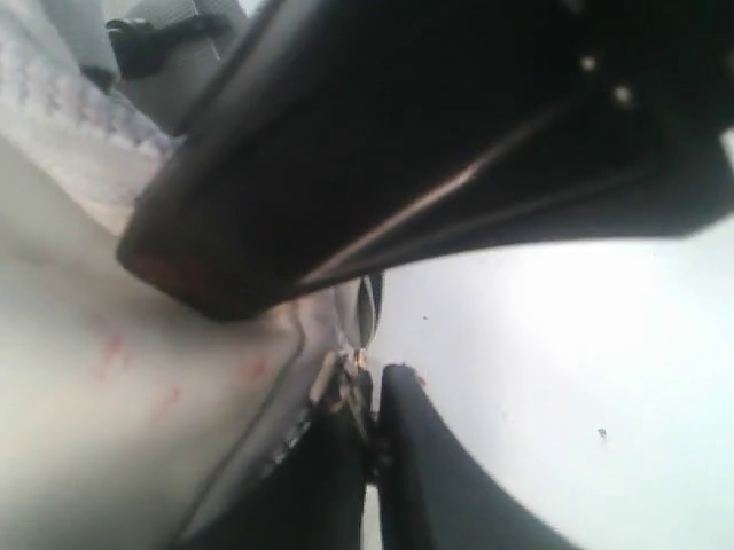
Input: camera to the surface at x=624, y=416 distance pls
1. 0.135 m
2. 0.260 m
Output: 2.
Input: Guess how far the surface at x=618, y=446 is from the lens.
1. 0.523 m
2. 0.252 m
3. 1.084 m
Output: 2.
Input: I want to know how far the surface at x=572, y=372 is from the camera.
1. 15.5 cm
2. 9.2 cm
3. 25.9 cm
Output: 3.
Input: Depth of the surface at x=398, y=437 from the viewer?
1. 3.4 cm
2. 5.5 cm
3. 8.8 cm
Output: 3.
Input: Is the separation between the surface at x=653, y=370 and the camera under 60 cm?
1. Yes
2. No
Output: 1.
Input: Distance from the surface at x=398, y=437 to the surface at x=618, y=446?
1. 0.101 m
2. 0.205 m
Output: 2.
